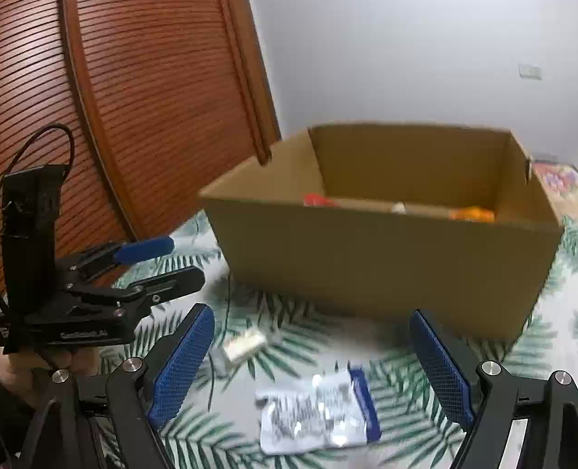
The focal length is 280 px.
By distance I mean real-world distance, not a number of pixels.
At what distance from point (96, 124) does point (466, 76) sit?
6.555ft

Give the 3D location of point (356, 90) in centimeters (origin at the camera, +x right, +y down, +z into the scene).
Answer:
(47.7, -105.3, 181.4)

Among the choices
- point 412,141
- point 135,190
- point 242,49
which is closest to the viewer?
point 412,141

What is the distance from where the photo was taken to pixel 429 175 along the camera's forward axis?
14.07 inches

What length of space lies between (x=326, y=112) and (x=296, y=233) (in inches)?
81.36

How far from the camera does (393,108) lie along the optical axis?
1764mm

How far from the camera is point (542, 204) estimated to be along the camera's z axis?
14.5 centimetres

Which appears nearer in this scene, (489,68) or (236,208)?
(236,208)

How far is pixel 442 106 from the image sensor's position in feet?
5.15

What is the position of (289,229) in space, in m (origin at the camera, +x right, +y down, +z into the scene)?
(0.000, -0.004, 0.225)

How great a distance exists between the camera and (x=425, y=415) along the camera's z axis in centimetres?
15.7

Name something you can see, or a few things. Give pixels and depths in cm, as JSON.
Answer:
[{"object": "flat silver-and-blue packet", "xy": [319, 413], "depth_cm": 17.4}, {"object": "slatted wooden wardrobe", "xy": [91, 89], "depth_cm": 57.8}, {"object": "small silver wrapped snack", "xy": [245, 347], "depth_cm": 23.9}, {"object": "open cardboard box", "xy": [383, 267], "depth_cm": 19.8}]

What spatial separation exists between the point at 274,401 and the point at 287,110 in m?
2.30

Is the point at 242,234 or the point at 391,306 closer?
the point at 391,306

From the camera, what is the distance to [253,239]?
0.855 ft

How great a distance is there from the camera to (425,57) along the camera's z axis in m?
1.43

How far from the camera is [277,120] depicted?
225.1cm

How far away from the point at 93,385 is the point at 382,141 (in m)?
0.41
